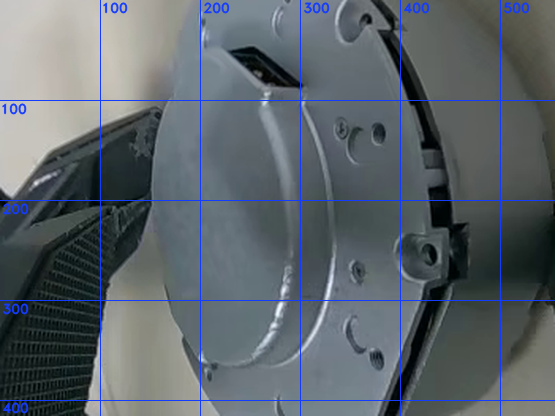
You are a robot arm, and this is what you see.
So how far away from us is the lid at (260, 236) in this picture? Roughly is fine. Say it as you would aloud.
Ten centimetres.
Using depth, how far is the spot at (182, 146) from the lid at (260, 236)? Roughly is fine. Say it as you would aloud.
Three centimetres.
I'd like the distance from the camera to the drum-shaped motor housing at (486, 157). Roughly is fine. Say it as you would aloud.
Eight centimetres.
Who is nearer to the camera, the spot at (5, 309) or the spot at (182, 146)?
The spot at (5, 309).
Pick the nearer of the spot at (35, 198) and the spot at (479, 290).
The spot at (479, 290).
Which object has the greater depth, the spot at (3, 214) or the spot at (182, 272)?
The spot at (3, 214).
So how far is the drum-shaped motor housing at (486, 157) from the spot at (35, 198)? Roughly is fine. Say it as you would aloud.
Eleven centimetres.
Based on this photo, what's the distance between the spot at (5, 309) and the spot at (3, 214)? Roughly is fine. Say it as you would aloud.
Ten centimetres.
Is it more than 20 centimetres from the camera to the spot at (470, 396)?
No.
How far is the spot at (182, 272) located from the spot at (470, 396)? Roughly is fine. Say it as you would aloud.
Six centimetres.
